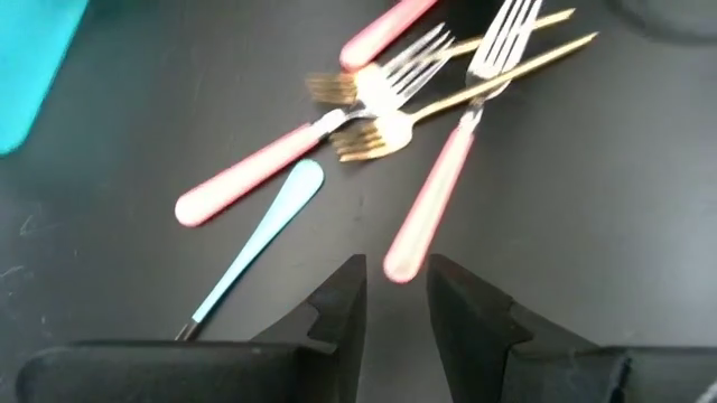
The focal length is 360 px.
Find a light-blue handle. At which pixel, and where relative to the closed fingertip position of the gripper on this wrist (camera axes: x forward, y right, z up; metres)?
(263, 242), offset (0.099, -0.067, -0.002)

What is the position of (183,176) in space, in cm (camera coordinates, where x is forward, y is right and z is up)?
(22.3, -11.0, 1.8)

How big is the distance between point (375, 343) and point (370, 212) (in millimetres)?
73

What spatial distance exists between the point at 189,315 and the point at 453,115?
19.4 cm

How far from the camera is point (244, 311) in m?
0.20

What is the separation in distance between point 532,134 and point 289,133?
14.9 centimetres

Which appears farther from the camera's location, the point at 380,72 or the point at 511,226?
the point at 380,72

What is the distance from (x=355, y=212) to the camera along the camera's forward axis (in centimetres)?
21.3

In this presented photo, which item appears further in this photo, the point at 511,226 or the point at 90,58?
the point at 90,58

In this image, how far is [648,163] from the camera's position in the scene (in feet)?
0.70

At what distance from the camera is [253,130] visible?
228 mm

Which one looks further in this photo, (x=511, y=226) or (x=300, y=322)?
(x=511, y=226)

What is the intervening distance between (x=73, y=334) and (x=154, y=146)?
118mm

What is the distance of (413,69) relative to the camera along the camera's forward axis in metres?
0.23

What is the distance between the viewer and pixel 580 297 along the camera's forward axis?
0.649ft

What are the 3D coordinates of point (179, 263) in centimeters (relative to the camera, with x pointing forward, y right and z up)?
(21.1, -10.6, -3.4)

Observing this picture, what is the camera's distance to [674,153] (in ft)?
0.70

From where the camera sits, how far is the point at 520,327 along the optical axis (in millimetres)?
63
